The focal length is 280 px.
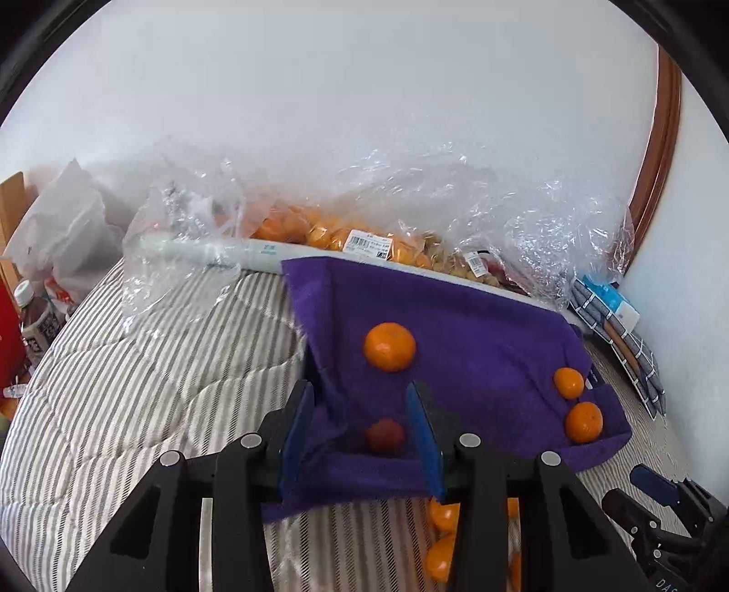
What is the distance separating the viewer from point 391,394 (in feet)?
0.67

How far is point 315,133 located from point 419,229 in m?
0.21

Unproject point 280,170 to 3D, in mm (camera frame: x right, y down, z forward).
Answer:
(-117, -216, 362)

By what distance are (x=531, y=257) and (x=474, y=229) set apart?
0.330 ft

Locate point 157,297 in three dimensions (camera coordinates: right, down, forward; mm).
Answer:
(-164, -15, 183)

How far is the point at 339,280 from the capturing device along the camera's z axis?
268 millimetres

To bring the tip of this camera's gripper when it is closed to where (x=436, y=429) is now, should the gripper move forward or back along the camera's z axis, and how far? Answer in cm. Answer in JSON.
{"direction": "back", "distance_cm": 4.5}

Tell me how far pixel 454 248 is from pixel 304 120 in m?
0.28

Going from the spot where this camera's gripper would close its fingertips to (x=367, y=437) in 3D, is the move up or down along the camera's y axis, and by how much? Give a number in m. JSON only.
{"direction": "down", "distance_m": 0.038}

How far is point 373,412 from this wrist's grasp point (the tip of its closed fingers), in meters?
0.07

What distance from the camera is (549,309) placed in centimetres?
32.5

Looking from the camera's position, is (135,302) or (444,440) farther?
(135,302)

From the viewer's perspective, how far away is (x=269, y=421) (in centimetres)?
8.7

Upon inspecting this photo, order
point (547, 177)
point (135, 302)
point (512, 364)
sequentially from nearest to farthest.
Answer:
point (135, 302)
point (512, 364)
point (547, 177)

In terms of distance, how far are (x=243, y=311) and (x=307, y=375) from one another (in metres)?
0.12

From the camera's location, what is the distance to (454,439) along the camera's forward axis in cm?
8.0

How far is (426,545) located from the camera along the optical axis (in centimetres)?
12.1

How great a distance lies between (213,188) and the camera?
197 millimetres

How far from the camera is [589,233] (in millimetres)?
288

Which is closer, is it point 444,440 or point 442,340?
point 444,440

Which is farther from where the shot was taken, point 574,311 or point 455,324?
point 574,311

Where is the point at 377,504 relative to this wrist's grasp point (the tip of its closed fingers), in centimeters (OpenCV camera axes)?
(1.1, 7.8, 0.9)

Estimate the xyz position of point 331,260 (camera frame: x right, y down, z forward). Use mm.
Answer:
(-28, -55, 272)

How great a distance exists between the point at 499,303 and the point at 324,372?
0.24m

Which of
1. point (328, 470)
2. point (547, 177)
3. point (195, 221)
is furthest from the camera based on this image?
point (547, 177)

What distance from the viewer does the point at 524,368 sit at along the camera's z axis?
25.7cm

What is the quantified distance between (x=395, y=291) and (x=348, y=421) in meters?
0.16
